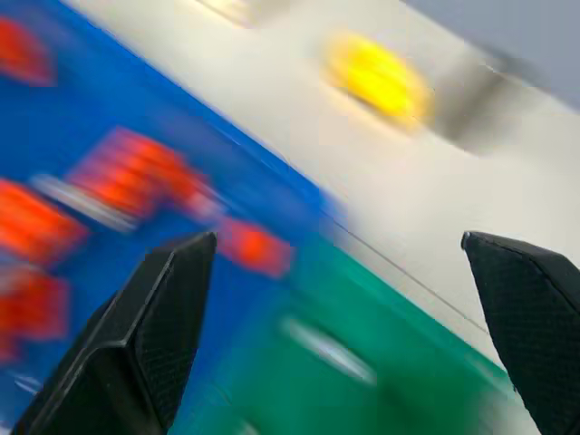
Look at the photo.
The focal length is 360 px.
[request] How much distance separates the camera from the spot at [124, 167], in cm? Answer in a sentence.
[reply] It's 24 cm away.
[request] How much distance separates the camera from the spot at [495, 250], in cm? Answer in a sentence.
[reply] It's 9 cm away.
[request] How much distance separates the camera from the spot at [149, 74], in cm? Answer in a sentence.
[reply] It's 29 cm away.
[request] How much distance separates the camera from the spot at [188, 174], in cm? Answer in a sentence.
[reply] It's 26 cm away.
[request] How much distance separates the camera from the spot at [221, 134], in cm? Answer in a sentence.
[reply] It's 28 cm away.
[request] How much distance separates the camera from the spot at [160, 204], in cm? Answer in a sentence.
[reply] It's 24 cm away.
[request] What depth does the camera see the spot at [200, 271] at, in cm? Answer in a sentence.
[reply] It's 9 cm away.
[request] Give an estimate of the distance between the spot at [160, 204] and the spot at [124, 167]. Use cm. Tell me briefly.
[reply] Just about 4 cm.
